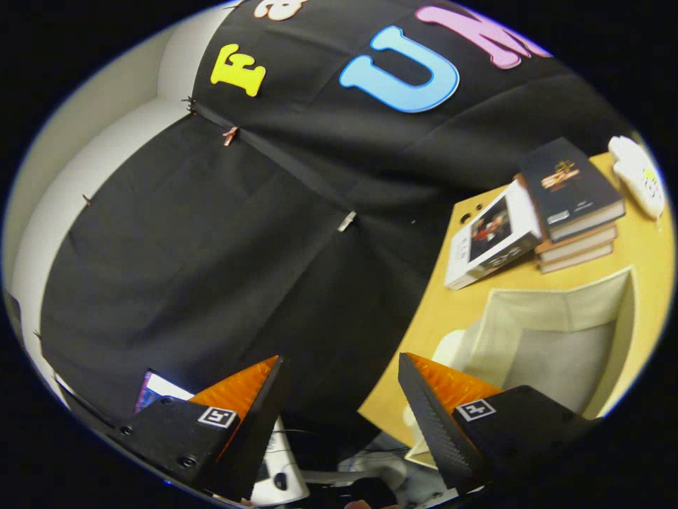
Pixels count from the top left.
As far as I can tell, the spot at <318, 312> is 32.9 inches from the camera.
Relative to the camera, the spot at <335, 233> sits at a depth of 36.8 inches.
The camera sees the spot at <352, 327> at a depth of 33.8 inches.
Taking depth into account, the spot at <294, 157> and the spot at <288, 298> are 25.2 inches apart.
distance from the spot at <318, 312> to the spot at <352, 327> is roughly 5.9 inches
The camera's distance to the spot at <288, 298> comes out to 32.0 inches.
